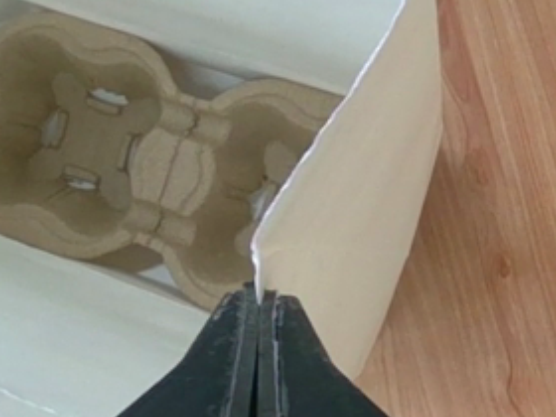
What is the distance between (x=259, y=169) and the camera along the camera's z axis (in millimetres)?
398

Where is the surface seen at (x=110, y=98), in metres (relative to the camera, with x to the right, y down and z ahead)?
(-0.080, -0.053, 0.408)

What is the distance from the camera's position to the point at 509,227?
0.416 metres

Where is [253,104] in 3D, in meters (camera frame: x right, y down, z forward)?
(-0.011, -0.047, 0.383)

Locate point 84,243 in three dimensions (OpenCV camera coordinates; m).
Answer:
(-0.092, 0.016, 0.404)

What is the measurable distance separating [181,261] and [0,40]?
132mm

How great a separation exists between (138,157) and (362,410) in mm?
317

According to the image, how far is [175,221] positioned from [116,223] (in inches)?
1.22

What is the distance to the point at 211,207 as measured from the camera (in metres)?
0.397

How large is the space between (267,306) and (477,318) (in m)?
0.300

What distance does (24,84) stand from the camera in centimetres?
40.3

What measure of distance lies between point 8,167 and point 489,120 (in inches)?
9.16

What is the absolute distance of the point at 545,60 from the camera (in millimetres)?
414

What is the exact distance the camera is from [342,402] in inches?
3.76

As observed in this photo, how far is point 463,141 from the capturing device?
417 mm

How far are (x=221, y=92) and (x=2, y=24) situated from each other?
0.107 metres

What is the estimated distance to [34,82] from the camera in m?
0.405

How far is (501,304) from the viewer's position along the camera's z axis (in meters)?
0.416
